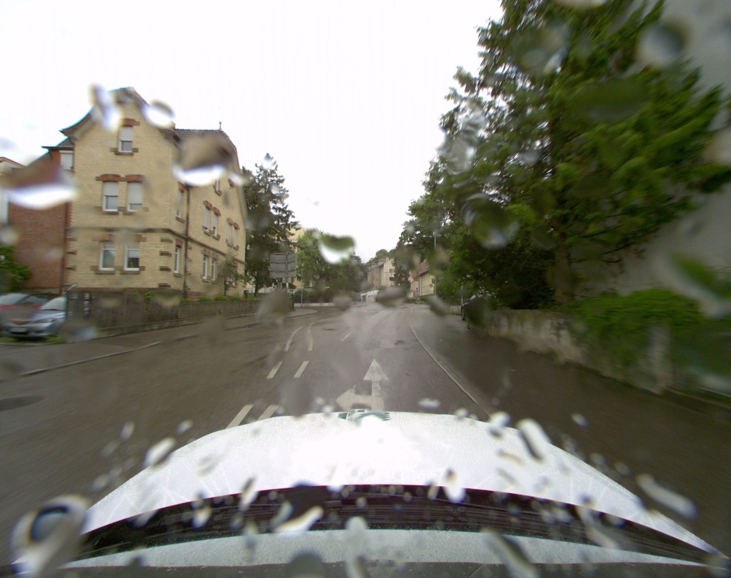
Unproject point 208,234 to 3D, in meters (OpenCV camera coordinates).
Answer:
(-10.21, -3.44, 20.38)

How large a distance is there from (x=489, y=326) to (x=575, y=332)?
5105mm

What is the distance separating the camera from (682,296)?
14.9ft

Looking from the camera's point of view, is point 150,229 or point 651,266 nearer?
point 651,266

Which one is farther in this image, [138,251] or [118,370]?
[138,251]

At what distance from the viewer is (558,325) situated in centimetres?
686

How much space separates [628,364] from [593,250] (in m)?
4.09

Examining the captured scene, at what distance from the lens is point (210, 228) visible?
20.7 metres

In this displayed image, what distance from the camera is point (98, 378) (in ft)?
19.6

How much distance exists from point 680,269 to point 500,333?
4.66m

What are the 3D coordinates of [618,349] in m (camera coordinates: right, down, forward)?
(3.93, 0.93, 5.02)

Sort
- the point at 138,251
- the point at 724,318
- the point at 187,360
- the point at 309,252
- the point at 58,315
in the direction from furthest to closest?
1. the point at 309,252
2. the point at 138,251
3. the point at 58,315
4. the point at 187,360
5. the point at 724,318

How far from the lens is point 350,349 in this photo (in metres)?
8.90

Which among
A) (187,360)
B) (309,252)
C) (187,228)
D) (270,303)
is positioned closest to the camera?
(187,360)

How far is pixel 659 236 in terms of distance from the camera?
637 centimetres

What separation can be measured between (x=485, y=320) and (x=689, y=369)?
7.12 metres

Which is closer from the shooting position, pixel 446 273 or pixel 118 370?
pixel 118 370

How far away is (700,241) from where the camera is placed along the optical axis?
563 centimetres

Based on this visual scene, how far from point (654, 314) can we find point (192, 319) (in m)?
16.5

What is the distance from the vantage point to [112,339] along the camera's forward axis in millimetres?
10509

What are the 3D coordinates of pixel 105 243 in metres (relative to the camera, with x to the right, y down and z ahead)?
(-13.35, -2.31, 16.02)

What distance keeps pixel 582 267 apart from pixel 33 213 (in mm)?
23498

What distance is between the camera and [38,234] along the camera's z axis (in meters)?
15.8
